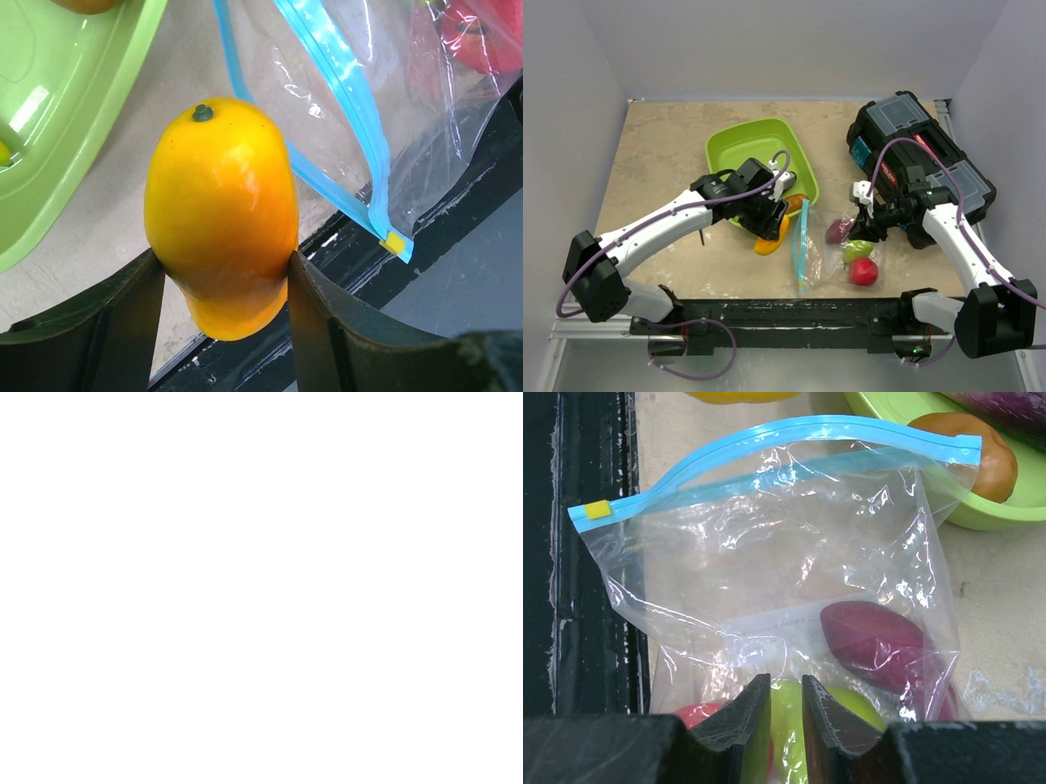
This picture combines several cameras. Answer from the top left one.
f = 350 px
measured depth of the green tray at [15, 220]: 19 cm
